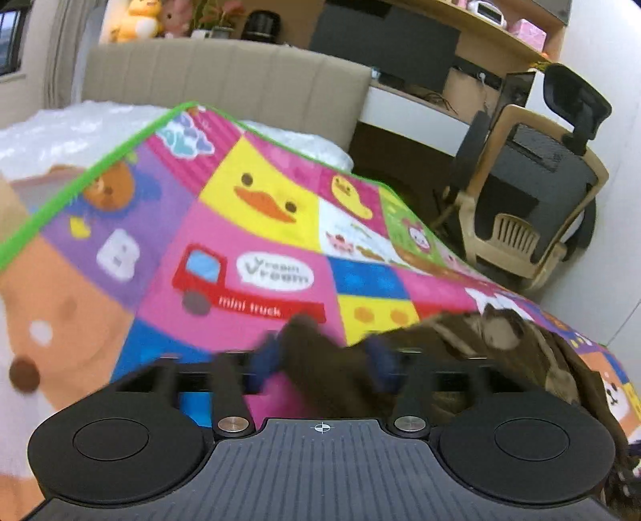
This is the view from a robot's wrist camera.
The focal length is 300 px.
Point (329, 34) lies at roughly one hundred sixteen centimetres from the camera.
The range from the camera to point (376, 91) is one hundred two centimetres.
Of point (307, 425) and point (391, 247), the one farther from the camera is point (391, 247).
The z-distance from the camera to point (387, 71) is one hundred twenty-three centimetres.
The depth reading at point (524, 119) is sixty-two centimetres.
